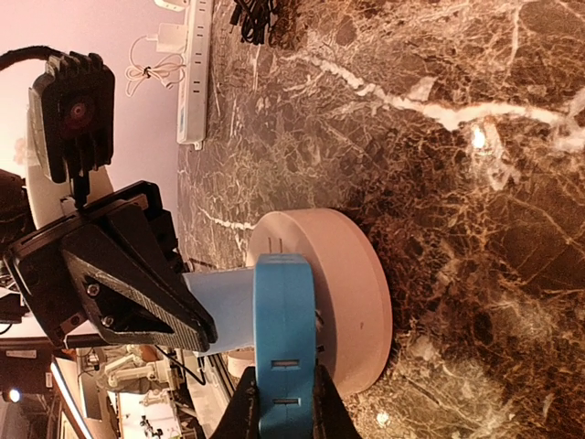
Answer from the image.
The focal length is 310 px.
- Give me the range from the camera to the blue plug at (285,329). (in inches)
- roughly 3.1 inches
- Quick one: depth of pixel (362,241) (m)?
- roughly 0.127 meters
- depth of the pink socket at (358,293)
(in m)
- roughly 0.113 meters
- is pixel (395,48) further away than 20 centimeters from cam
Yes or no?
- no
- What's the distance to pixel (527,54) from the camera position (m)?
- roughly 0.061 meters
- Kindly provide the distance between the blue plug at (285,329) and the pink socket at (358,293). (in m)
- roughly 0.045 meters
